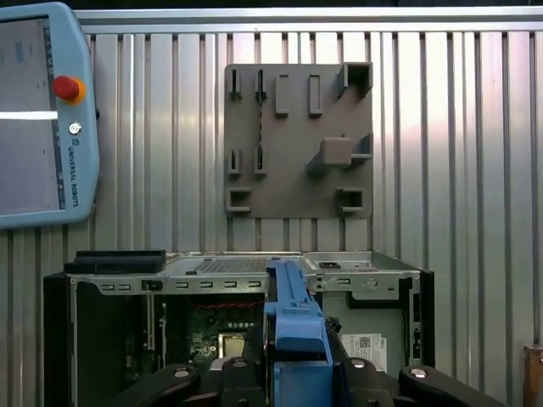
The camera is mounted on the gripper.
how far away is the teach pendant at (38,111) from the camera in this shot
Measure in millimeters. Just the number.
444
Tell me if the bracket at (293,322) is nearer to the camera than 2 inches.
No.
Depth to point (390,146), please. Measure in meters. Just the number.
0.478
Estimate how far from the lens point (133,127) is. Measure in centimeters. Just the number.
47.8
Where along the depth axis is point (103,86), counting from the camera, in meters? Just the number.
0.479
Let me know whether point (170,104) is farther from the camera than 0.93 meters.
No.
